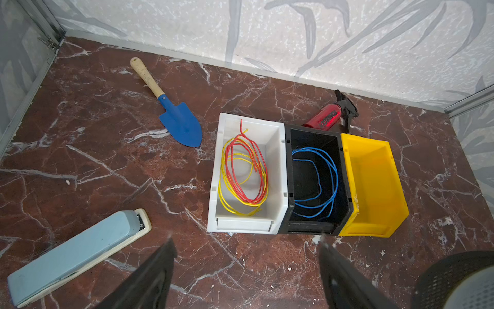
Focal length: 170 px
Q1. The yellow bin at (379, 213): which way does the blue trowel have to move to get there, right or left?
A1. right

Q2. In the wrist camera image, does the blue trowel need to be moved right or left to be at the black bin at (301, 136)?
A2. right

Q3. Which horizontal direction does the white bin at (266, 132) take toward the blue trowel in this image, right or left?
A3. left

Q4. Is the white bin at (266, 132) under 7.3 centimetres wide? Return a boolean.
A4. false

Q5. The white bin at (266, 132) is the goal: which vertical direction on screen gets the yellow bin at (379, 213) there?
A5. up

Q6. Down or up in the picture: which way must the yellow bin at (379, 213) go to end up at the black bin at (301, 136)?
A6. up

